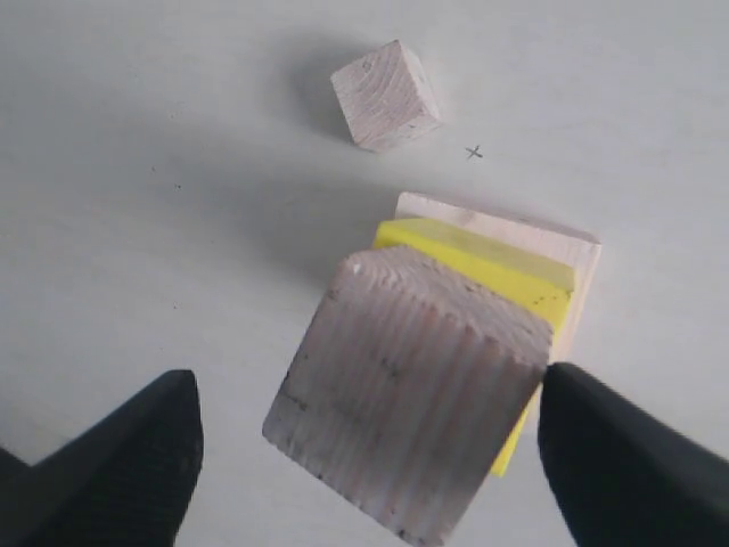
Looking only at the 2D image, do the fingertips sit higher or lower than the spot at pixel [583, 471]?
higher
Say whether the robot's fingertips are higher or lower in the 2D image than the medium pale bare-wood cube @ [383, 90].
lower
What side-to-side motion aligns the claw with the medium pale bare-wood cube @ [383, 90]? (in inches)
right: 0.4 inches
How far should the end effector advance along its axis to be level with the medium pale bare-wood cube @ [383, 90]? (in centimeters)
18.3 centimeters
